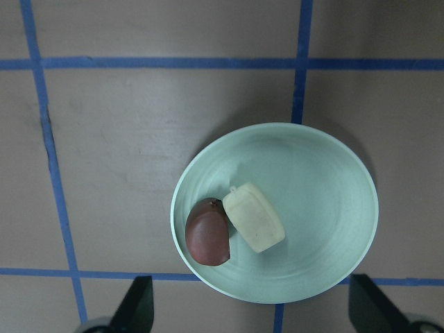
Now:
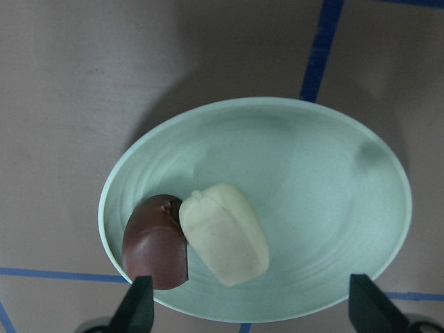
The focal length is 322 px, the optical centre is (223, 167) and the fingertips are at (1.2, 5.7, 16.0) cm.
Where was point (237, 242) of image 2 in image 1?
[261, 216]
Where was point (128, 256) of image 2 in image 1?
[190, 235]
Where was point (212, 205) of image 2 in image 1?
[243, 192]
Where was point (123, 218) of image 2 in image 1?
[184, 216]
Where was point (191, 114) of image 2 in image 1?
[226, 136]
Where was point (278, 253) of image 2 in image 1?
[294, 242]
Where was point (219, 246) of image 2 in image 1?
[250, 220]
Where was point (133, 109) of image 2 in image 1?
[192, 142]
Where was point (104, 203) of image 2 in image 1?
[174, 201]
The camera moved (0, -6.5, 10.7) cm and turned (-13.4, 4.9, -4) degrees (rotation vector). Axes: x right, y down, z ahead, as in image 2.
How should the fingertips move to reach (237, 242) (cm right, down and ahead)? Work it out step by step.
In image 1: (261, 216)
Lens distortion: small
Without the rotation = (261, 216) rotated by (13.4, -4.9, 4) degrees = (232, 142)
Shift in y = 142 - 242 = -100 px
Pixels from centre = 142 - 167 = -25 px
Depth = (focal length * move down - pixels from centre * move ahead) / shift = (322 * (-6.5) - (-25) * 10.7) / (-100) = (-2093 - (-267.5)) / (-100) = -1825.5 / (-100) = 18.3 cm
Right of the camera = (x - centre x) * depth / focal length = (237 - 223) * 18.3 / 322 = 0.8 cm
Down from the camera = (y - centre y) * depth / focal length = (242 - 167) * 18.3 / 322 = 4.3 cm
Offset = (right, down, depth) - fingertips = (0.8, 4.3, 18.3) - (1.2, 5.7, 16.0) = (-0.4, -1.4, 2.3) cm
Between the fingers? no
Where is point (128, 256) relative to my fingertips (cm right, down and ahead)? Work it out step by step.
In image 1: (190, 235)
Lens distortion: small
Without the rotation = (190, 235) rotated by (13.4, -4.9, 4) degrees = (161, 156)
Shift in y = 156 - 256 = -100 px
Pixels from centre = 156 - 167 = -11 px
Depth = (focal length * move down - pixels from centre * move ahead) / shift = (322 * (-6.5) - (-11) * 10.7) / (-100) = (-2093 - (-117.7)) / (-100) = -1975.3 / (-100) = 19.8 cm
Right of the camera = (x - centre x) * depth / focal length = (128 - 223) * 19.8 / 322 = -5.8 cm
Down from the camera = (y - centre y) * depth / focal length = (256 - 167) * 19.8 / 322 = 5.5 cm
Offset = (right, down, depth) - fingertips = (-5.8, 5.5, 19.8) - (1.2, 5.7, 16.0) = (-7.0, -0.2, 3.8) cm
Between the fingers? no
